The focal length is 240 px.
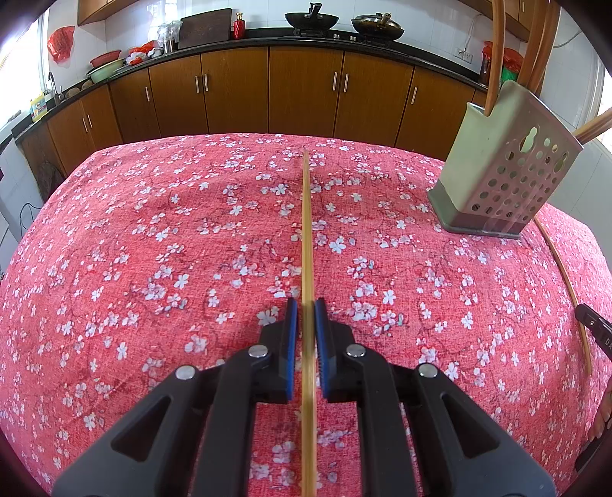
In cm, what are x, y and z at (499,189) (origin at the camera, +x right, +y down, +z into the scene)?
(16.0, -4.9, 13.9)

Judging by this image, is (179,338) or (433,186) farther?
(433,186)

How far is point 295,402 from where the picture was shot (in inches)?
3.77

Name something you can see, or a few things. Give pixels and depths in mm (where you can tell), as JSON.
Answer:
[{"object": "bamboo chopstick", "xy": [306, 237], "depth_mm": 149}, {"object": "worktop", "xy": [152, 229], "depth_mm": 155}, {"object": "utensil holder", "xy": [501, 172]}]

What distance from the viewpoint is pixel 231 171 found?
0.671 ft

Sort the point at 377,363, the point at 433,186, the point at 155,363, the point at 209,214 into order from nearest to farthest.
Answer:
the point at 377,363 < the point at 155,363 < the point at 209,214 < the point at 433,186

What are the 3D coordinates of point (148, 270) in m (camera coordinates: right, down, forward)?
(-0.104, 0.014, 0.132)

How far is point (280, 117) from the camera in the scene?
115.8cm

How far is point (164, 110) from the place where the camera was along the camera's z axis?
3.530 feet

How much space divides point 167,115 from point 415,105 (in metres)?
1.471

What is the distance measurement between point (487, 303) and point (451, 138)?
1450 mm

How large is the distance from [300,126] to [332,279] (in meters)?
1.276

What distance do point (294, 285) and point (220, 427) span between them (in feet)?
0.321

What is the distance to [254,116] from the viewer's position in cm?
115.5

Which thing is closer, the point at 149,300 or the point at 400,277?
the point at 149,300

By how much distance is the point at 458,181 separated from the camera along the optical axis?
16.1cm

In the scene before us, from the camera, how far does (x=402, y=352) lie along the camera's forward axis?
0.113 meters

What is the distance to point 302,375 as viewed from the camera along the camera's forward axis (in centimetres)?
9.8
